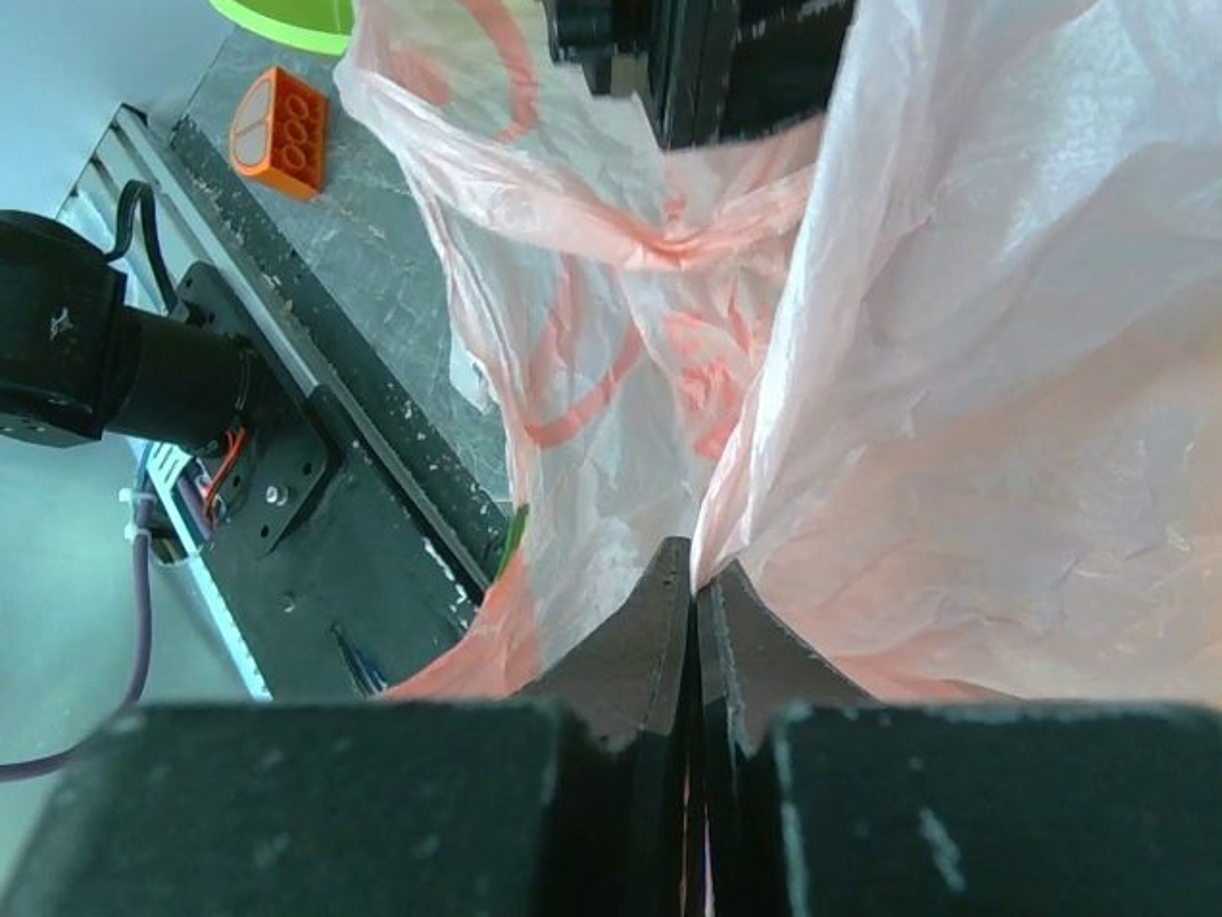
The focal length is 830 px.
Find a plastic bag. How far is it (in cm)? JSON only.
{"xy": [1111, 454], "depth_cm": 22.3}
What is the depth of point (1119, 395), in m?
0.223
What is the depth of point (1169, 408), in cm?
22.1
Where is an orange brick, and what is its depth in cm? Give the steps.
Pixel: (279, 123)
Edges: (239, 111), (324, 151)
Size in the image = sqrt((324 - 239)^2 + (151 - 111)^2) = 94 px
Actual size ≈ 5.0 cm
Distance = focal length * actual size / size in the image = 830 * 5.0 / 94 = 44.1 cm
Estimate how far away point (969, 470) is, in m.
0.230
